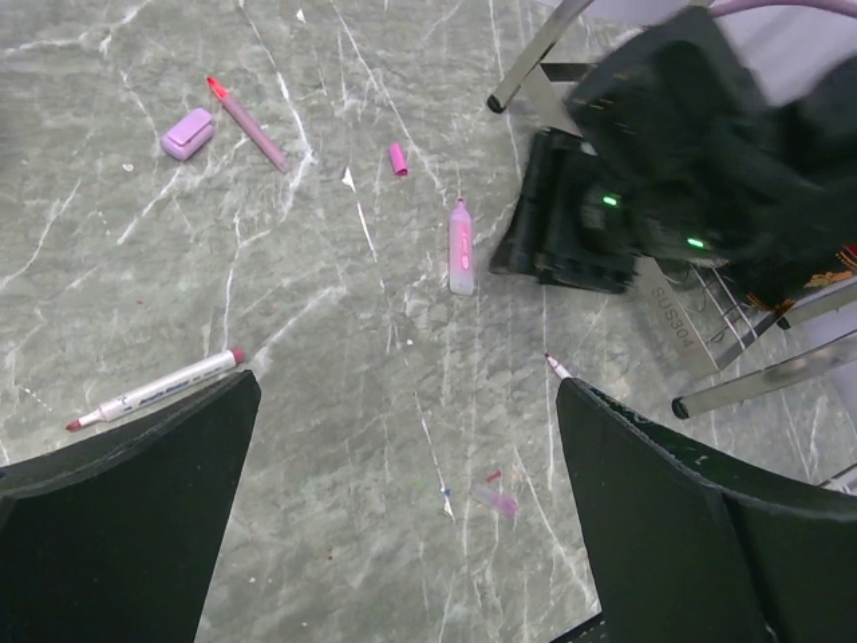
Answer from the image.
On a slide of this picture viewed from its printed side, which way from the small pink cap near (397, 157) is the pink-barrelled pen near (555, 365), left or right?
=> right
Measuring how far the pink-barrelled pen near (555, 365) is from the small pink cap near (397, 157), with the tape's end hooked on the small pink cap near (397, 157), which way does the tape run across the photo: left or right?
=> right
